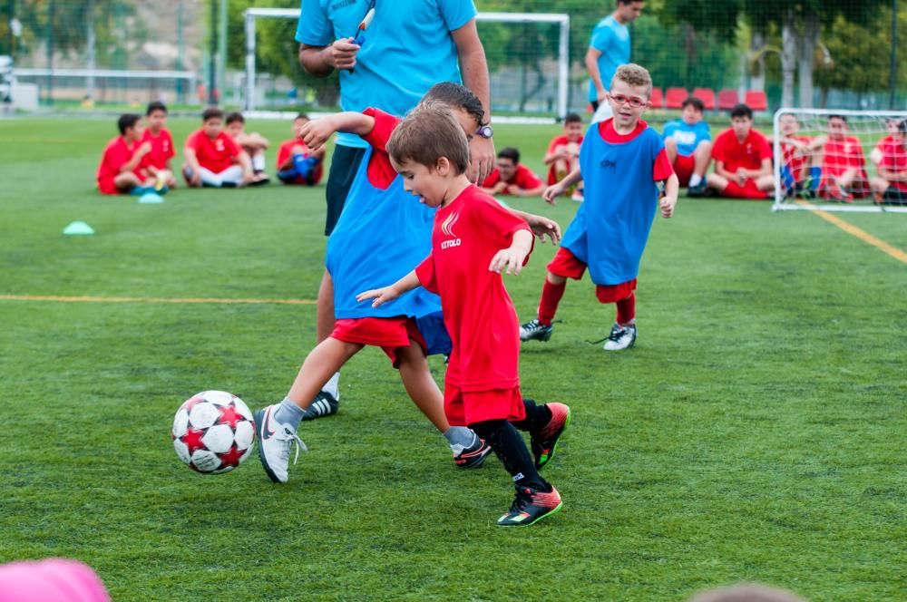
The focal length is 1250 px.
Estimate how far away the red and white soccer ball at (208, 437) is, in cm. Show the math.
Opposite edges: (171, 433), (255, 433)
Real size ~ 27.4 cm
Apparent size = 255 - 171 = 84 px
Depth = focal length * real size / apparent size = 1250 * 27.4 / 84 = 407.7 cm
